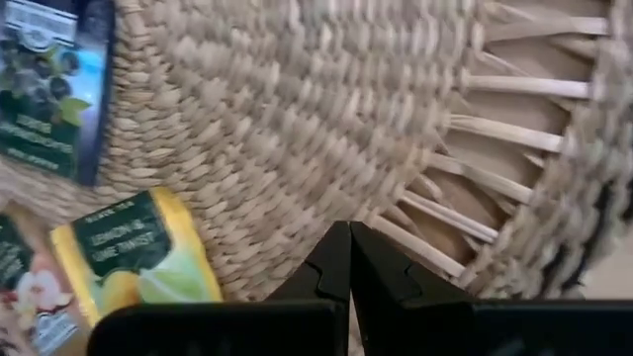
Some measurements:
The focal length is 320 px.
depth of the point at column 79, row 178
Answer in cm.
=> It's roughly 14.2 centimetres from the lens.
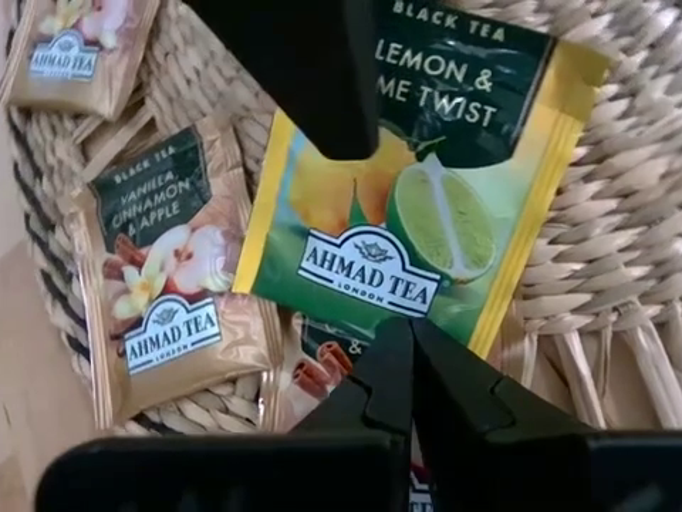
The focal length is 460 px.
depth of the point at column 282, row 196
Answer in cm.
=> It's roughly 10.7 centimetres from the lens.
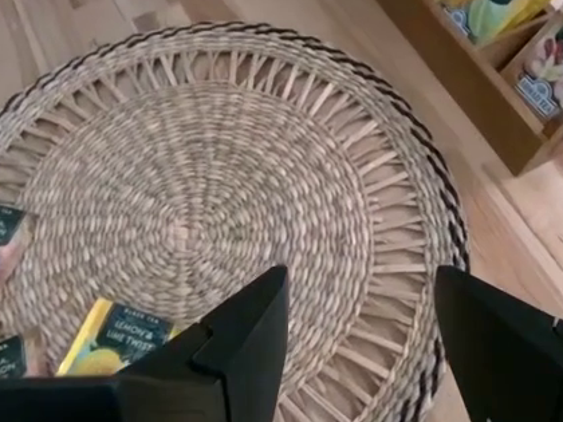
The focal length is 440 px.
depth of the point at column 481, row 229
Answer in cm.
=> It's roughly 28.1 centimetres from the lens.
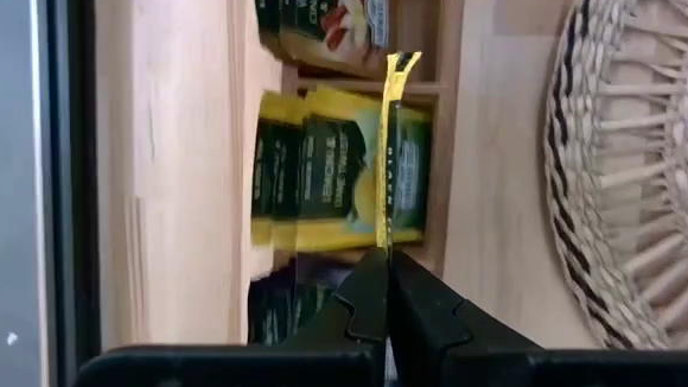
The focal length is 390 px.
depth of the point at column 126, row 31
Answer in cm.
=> It's roughly 23.1 centimetres from the lens.
